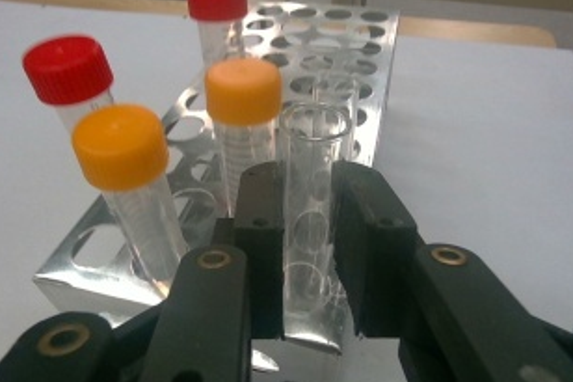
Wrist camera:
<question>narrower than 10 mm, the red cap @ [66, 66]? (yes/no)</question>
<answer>No.</answer>
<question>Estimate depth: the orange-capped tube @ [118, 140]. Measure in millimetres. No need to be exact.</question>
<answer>~91 mm.</answer>
